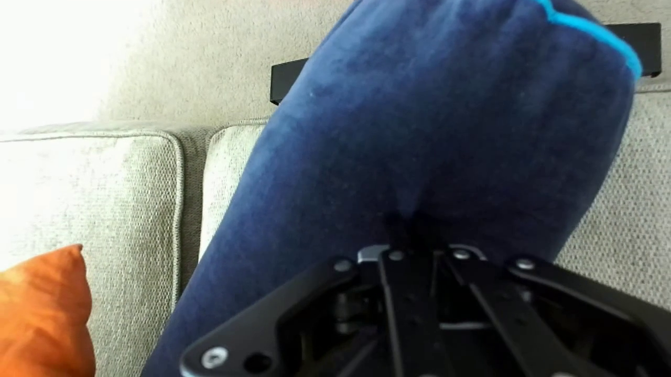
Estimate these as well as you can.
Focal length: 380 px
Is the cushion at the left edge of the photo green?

No, it's orange

How much distance separates the camera from the point at (653, 170)? Tell me briefly.

The depth of the point at (653, 170) is 251 millimeters.

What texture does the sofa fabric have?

A coarse woven texture

Please report the distance between the lens and the blue cylindrical pillow at (414, 141). Use a full sentence.

Measured from the camera, the blue cylindrical pillow at (414, 141) is 144 millimeters away.

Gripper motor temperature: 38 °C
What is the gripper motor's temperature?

The gripper motor is at 38 °C.

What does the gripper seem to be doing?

Picking up or placing a pillow on a sofa

